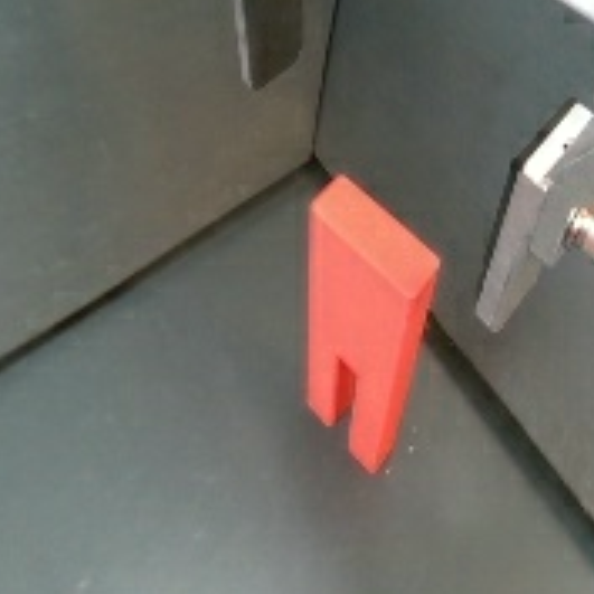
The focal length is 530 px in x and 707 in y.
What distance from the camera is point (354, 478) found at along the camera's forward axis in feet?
0.754

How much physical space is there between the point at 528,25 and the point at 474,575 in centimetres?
18.5

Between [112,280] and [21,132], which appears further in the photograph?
[112,280]

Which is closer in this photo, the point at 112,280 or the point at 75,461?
the point at 75,461

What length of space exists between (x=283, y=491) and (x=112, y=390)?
8.7 cm

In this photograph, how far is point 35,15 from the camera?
0.238 meters

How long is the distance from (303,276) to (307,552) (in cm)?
10.5

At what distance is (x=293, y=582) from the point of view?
0.212 m

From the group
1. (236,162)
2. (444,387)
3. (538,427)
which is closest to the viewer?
(538,427)

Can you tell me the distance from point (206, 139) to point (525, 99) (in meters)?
0.159

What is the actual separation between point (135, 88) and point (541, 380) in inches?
8.46

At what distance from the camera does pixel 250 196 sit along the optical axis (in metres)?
0.290

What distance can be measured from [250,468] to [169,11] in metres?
0.170

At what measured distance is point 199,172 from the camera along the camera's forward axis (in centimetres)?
27.7

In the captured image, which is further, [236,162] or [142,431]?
[236,162]

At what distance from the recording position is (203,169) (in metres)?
0.277

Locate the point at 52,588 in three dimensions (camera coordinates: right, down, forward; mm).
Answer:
(-94, 84, 213)

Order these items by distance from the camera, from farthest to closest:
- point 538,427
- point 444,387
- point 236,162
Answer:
point 236,162
point 444,387
point 538,427

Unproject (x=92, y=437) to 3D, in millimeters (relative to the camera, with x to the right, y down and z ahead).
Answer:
(-89, 46, 240)

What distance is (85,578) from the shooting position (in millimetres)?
214

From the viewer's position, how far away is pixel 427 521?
8.70 inches

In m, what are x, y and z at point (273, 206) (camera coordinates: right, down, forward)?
(-0.013, -0.039, 0.298)

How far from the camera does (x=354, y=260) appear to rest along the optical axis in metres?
0.159
